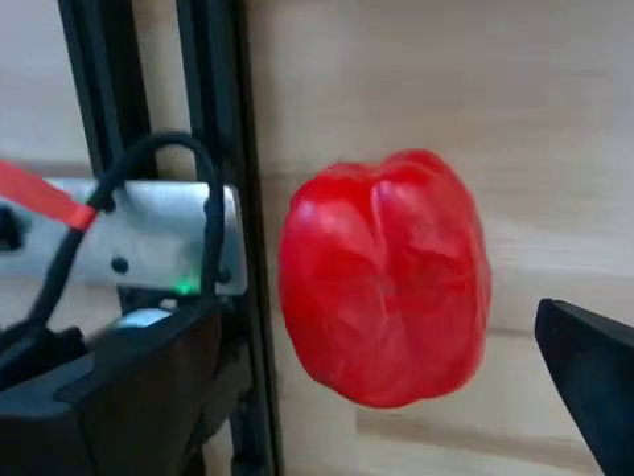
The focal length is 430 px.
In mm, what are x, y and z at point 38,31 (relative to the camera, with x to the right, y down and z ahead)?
(-134, -100, 214)

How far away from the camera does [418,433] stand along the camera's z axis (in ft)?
0.742

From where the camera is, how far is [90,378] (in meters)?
0.067

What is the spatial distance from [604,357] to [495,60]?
126 mm

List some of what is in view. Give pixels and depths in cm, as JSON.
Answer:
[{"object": "pepper", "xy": [386, 275], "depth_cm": 13.0}]

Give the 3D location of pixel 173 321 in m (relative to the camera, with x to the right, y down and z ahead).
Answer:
(-0.030, 0.018, 0.092)

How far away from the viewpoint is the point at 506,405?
205 mm

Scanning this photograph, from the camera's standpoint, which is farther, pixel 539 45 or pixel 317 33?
pixel 317 33

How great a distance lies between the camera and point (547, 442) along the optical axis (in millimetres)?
204

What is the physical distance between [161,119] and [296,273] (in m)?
0.123

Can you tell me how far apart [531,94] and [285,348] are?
6.68 inches

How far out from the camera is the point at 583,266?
174 millimetres

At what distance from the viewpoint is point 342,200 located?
12.8cm

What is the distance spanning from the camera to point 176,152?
0.702ft

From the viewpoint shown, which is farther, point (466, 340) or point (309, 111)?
point (309, 111)

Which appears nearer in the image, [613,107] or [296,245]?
[296,245]

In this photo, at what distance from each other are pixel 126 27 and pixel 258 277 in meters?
0.129

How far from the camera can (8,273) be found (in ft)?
0.805
